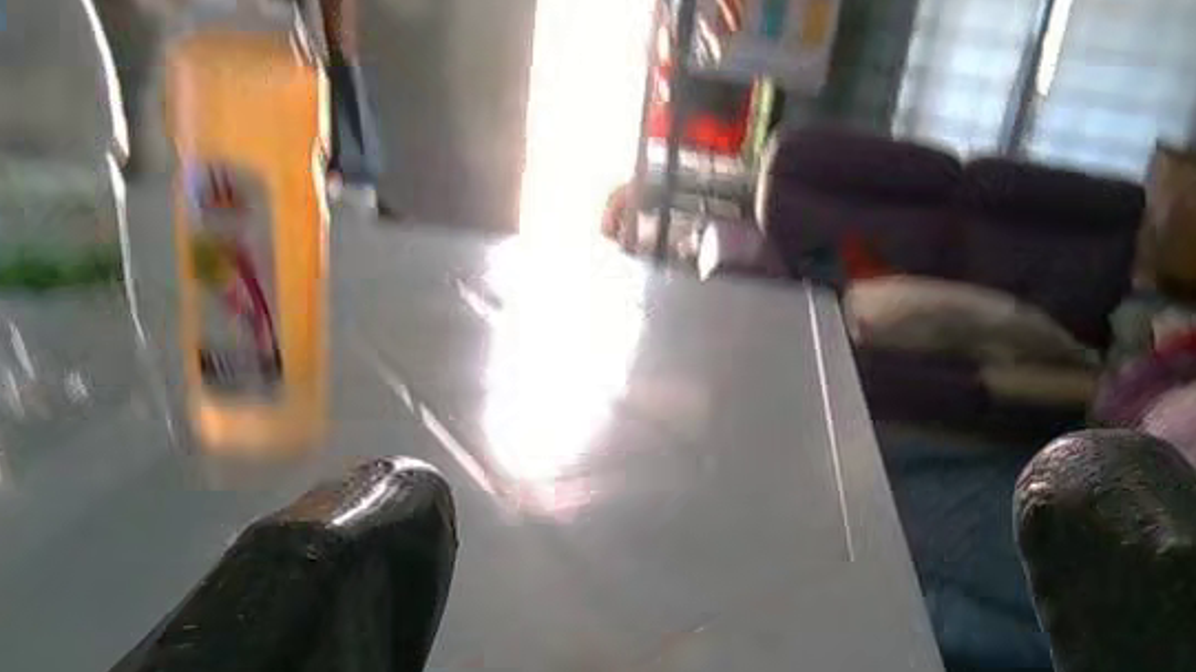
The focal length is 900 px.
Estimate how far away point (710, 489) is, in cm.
39.7
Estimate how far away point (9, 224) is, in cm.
34.9
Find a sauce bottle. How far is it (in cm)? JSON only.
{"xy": [246, 89], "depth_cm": 33.3}
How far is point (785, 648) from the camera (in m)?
0.288
